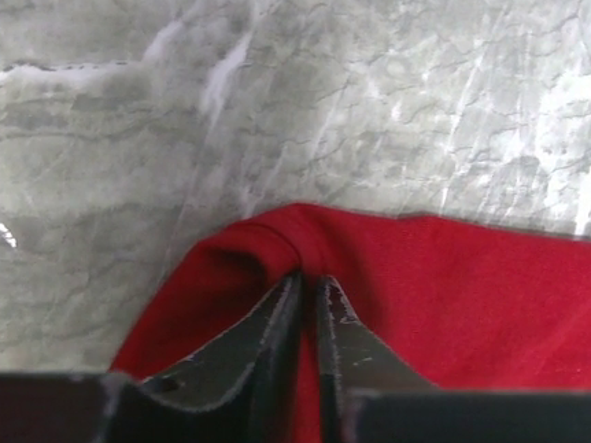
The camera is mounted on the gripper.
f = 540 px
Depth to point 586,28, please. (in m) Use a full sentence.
The z-distance from the camera to point 586,28 is 0.169 m.
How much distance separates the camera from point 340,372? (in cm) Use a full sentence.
Point 340,372 is at a depth of 8.1 cm.
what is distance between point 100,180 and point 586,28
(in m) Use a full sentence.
Going straight from point 100,180 to point 586,28 covers 0.156 m.
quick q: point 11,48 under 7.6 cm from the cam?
No.
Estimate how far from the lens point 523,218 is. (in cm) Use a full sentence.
Point 523,218 has a depth from the camera of 18.4 cm.
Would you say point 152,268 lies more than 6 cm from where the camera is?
Yes.
